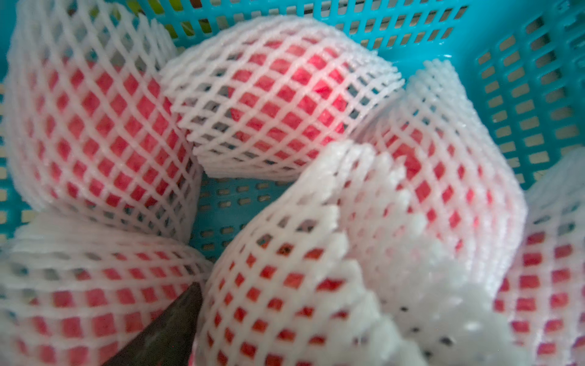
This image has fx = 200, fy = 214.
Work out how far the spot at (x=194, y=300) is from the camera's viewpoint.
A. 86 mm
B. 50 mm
A. 86 mm
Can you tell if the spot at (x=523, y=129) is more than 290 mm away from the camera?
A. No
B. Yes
A. No
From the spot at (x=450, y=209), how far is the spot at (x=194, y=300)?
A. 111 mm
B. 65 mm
A. 111 mm
